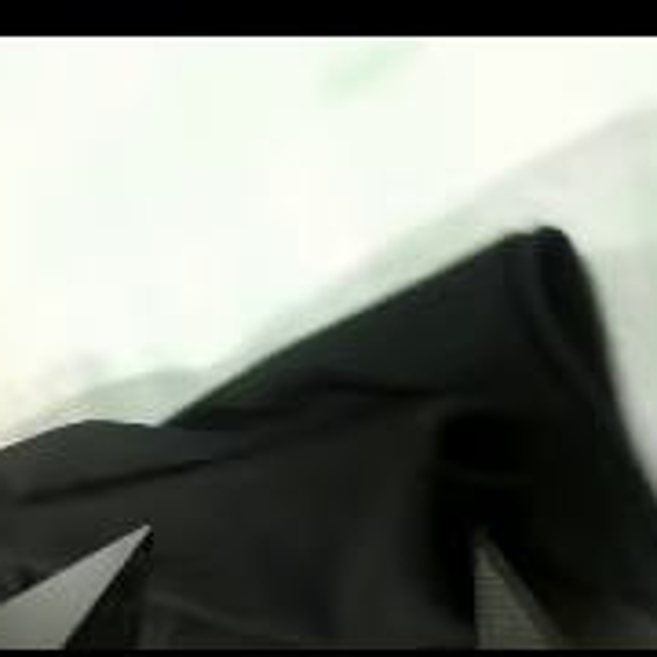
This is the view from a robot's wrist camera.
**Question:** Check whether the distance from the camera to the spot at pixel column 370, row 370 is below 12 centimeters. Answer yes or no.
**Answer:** no

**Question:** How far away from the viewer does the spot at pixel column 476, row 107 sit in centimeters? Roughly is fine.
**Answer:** 19

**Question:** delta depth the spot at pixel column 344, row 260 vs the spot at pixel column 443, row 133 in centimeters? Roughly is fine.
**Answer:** 4

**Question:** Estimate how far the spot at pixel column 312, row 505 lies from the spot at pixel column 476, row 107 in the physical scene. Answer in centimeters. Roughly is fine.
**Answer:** 12

